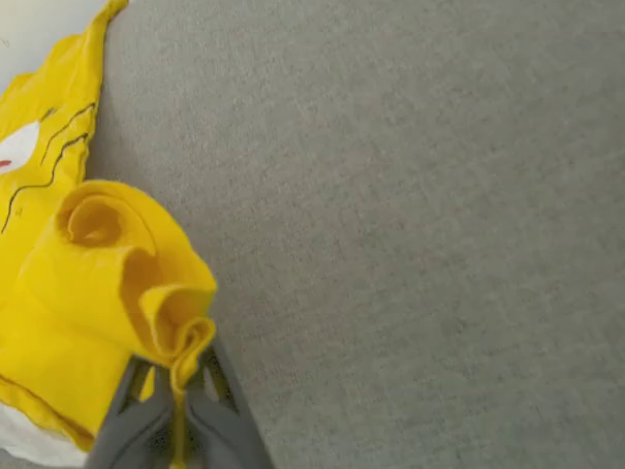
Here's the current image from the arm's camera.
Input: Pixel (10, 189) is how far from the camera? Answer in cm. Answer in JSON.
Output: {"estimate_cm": 26}
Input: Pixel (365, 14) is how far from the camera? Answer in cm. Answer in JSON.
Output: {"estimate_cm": 24}
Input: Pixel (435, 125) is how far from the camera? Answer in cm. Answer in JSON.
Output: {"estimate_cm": 20}
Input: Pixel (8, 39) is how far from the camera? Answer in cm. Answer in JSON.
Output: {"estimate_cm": 47}
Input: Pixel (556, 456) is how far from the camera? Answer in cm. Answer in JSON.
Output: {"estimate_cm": 15}
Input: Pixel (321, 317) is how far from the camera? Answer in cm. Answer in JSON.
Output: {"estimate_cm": 18}
